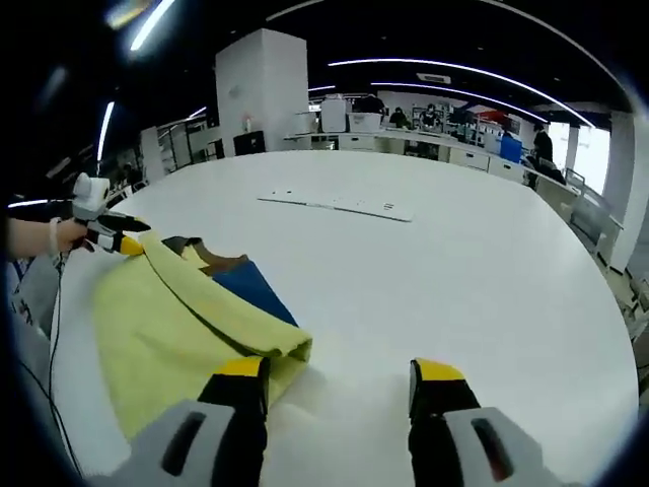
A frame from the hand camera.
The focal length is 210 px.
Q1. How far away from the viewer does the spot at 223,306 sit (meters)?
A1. Close to 0.148m.

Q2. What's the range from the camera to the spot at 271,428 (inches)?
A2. Depth: 3.7in.

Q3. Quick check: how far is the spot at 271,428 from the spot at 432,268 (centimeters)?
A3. That's roughly 20.2cm.

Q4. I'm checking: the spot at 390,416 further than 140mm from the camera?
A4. no

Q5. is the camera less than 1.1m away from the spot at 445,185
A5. yes

